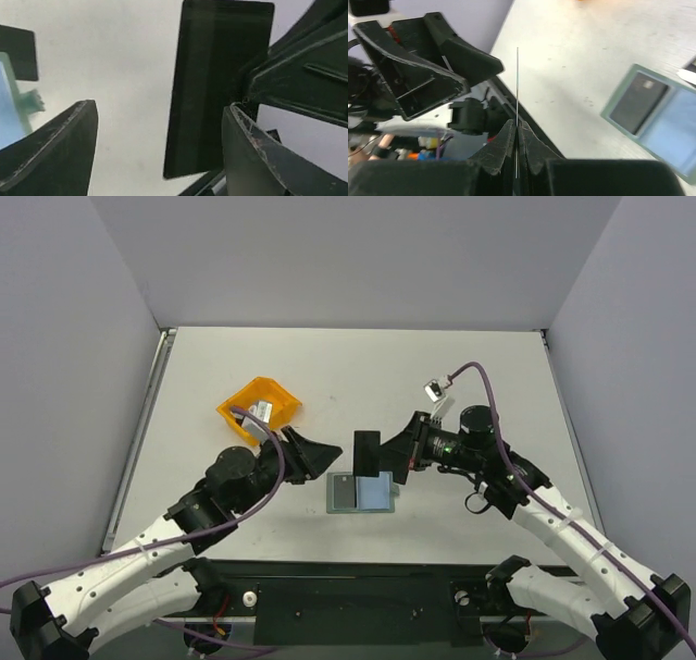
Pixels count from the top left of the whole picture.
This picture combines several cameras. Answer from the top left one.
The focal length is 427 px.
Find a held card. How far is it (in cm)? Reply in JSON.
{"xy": [214, 82], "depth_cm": 19.4}
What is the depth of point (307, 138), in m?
0.80
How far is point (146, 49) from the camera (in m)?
0.58
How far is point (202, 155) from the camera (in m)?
0.20
